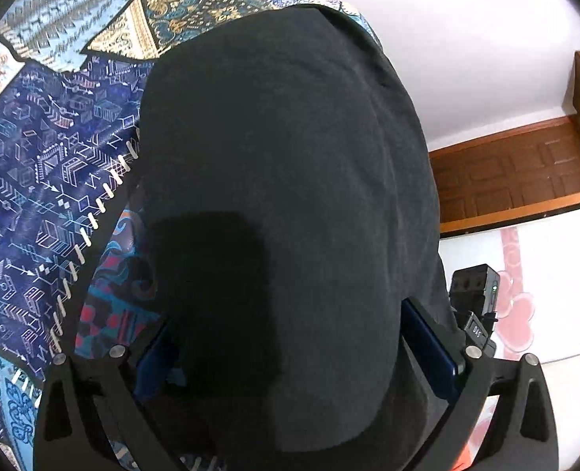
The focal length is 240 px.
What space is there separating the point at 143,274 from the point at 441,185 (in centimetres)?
210.3

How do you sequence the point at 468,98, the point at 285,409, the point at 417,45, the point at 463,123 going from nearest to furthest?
the point at 285,409 < the point at 417,45 < the point at 468,98 < the point at 463,123

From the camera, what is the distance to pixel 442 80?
3.730 feet

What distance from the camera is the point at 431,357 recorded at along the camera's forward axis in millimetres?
72

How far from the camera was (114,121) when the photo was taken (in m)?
0.108

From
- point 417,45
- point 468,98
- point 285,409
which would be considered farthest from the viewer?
point 468,98

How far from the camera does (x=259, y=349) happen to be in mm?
75

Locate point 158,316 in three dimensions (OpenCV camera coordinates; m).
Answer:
(-0.063, 0.039, 0.098)

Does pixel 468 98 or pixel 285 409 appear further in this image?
pixel 468 98

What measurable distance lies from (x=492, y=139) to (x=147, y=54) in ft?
7.537

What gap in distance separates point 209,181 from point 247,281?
1.50 inches

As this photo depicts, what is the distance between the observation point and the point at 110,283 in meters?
0.087

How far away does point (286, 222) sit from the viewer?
0.269ft

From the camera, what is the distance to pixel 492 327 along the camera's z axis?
0.198 m

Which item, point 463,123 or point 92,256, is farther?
point 463,123

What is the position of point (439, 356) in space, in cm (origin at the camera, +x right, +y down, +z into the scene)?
(5.3, 4.3, 6.5)

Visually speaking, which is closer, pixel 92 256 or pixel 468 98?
pixel 92 256

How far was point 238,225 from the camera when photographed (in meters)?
0.081

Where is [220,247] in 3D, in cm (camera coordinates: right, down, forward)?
(-2.4, 0.4, 8.1)

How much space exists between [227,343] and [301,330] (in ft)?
0.087

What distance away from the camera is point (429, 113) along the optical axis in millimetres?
1476
